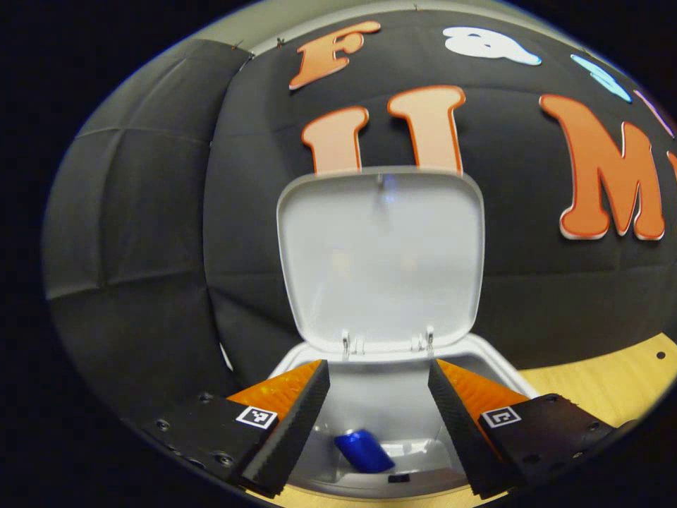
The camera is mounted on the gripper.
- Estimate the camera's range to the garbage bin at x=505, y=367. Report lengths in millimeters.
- 147mm.
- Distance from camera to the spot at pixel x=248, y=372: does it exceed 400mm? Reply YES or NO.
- YES.
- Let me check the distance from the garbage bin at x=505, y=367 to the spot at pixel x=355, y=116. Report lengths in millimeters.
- 531mm.
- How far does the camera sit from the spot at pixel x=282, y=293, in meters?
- 0.533m.
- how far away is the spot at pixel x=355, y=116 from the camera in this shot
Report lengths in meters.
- 0.389m.
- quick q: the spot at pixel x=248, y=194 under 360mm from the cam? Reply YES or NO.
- NO.
